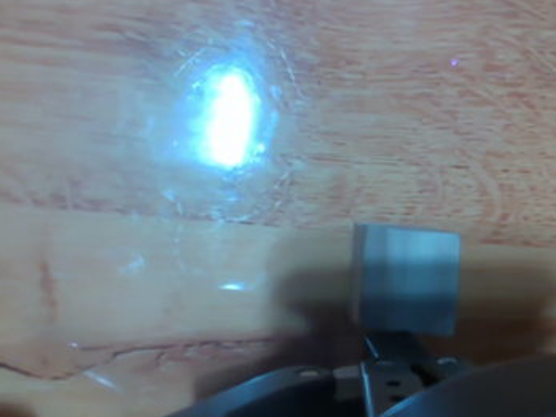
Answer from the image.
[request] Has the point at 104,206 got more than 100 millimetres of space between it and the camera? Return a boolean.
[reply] True
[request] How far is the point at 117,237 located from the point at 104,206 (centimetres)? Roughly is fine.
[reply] About 1 centimetre
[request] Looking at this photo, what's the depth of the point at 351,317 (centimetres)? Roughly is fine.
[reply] About 24 centimetres
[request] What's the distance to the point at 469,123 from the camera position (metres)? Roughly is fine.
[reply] About 0.24 metres
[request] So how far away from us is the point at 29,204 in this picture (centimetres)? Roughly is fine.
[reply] About 24 centimetres
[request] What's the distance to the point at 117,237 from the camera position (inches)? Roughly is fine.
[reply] About 9 inches
